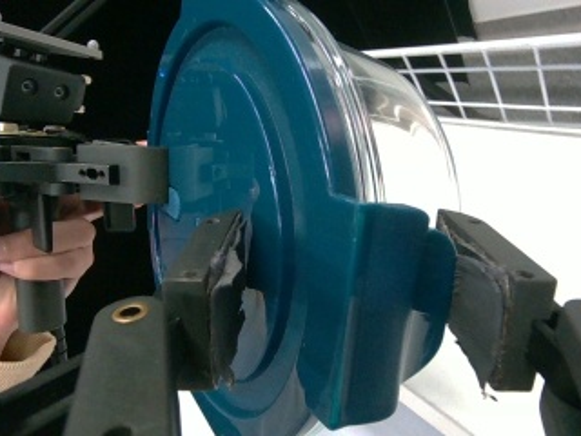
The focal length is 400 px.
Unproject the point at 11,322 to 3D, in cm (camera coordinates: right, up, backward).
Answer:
(-17.0, -6.4, -24.7)

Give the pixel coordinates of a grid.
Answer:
[556, 55]

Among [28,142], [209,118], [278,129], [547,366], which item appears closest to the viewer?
[547,366]

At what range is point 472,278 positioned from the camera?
7.6cm

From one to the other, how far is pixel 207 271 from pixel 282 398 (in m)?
0.046

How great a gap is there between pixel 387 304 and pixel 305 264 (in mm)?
19

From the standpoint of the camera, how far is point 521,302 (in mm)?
65

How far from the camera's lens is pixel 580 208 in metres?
0.349

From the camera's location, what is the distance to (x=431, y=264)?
80mm

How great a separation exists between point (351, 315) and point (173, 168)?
132 mm

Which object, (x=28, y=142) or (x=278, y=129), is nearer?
(x=278, y=129)

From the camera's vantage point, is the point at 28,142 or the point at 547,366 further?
the point at 28,142

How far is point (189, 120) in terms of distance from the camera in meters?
0.153

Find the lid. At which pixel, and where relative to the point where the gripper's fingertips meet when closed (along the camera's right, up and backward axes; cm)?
[231,117], offset (-2.9, 3.4, 0.3)

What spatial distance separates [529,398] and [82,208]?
33.9 cm

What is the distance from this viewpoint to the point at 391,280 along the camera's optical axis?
7.0cm

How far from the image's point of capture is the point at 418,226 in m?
0.070

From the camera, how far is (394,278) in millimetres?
70

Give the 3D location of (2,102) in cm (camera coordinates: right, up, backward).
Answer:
(-14.7, 5.9, -20.7)
